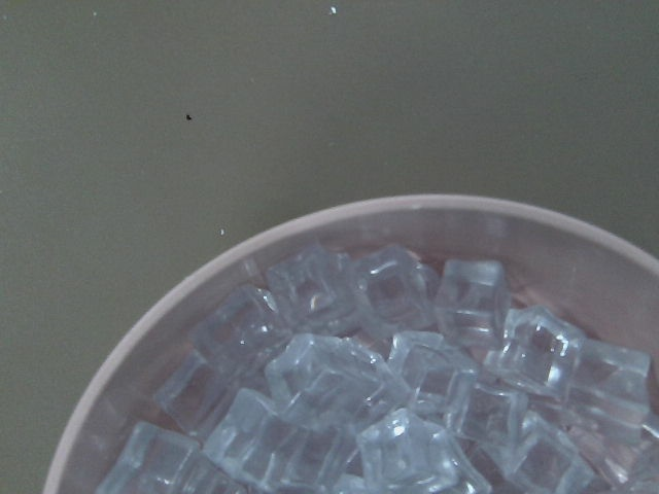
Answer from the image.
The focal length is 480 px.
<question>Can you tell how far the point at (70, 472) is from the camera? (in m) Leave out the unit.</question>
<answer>0.120</answer>
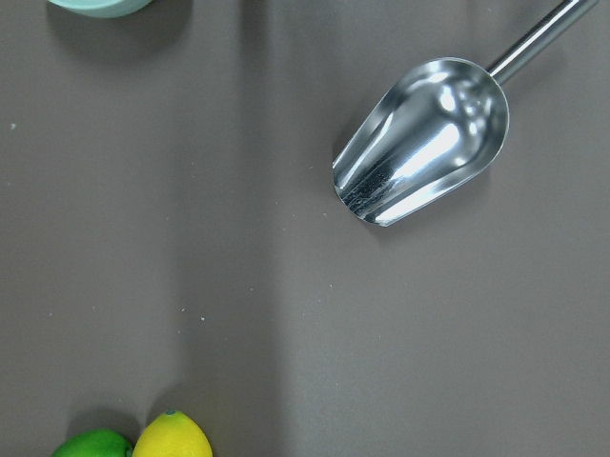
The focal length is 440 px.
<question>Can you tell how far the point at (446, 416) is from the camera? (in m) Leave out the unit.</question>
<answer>0.387</answer>
